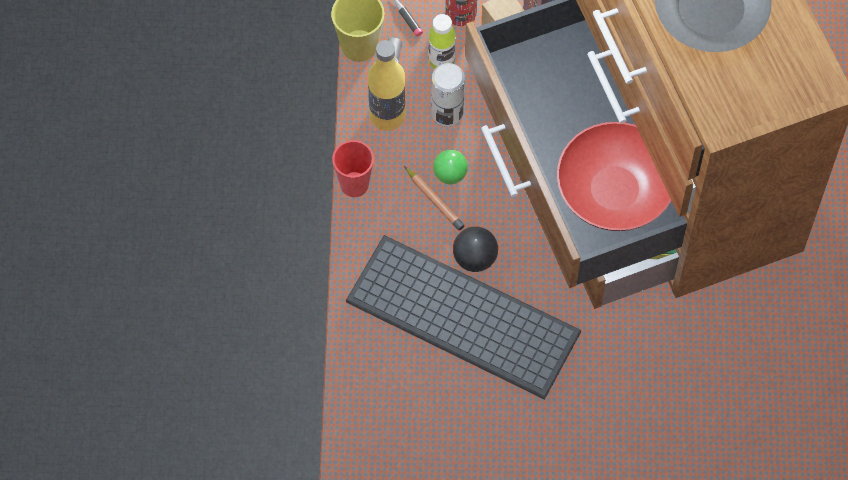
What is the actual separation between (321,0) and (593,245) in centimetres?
150.0

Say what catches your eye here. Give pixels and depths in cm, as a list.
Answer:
- keyboard (464, 316): 400.0 cm
- ball (450, 167): 406.7 cm

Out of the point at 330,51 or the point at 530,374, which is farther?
the point at 330,51

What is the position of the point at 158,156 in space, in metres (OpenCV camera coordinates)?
(-0.540, -0.170, 5.087)

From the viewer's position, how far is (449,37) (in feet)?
13.49

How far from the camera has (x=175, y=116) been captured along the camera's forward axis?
16.811ft

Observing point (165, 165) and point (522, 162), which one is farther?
point (165, 165)

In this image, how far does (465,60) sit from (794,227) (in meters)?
0.64

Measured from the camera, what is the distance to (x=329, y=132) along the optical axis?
510.9 cm

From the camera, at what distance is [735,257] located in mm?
3968

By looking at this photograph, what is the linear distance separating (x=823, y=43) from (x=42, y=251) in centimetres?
195.1

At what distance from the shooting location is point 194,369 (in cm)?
489.9

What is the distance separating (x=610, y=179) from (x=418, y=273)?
348 millimetres

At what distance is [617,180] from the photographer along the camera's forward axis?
12.955 feet

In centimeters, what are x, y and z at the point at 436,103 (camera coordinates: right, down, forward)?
(2.0, -22.3, 409.1)

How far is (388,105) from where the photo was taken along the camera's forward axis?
4070 millimetres

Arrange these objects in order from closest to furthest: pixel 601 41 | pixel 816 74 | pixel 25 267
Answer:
1. pixel 816 74
2. pixel 601 41
3. pixel 25 267

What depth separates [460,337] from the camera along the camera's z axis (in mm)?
3989
